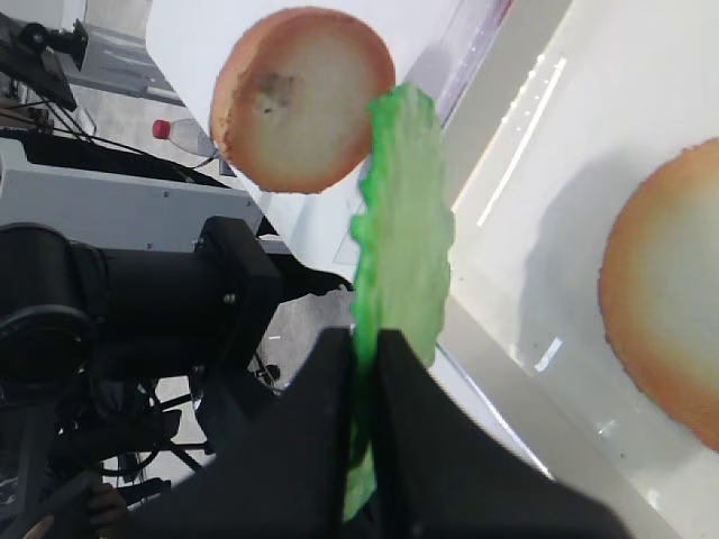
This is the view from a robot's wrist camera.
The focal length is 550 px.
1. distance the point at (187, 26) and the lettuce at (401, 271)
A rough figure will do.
48 centimetres
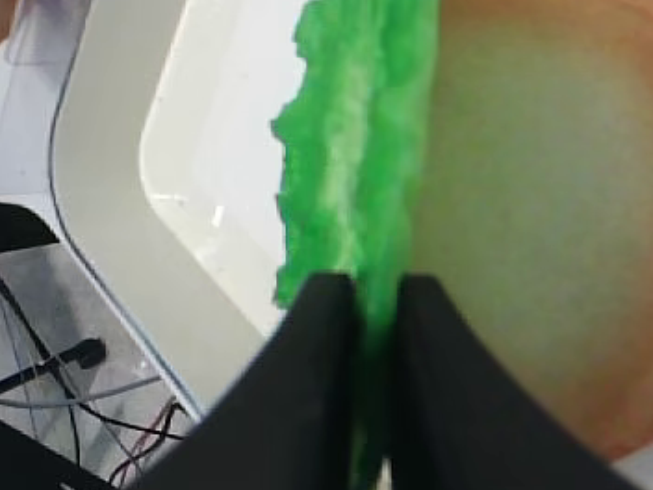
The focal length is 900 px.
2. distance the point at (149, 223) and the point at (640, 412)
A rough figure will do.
16 centimetres
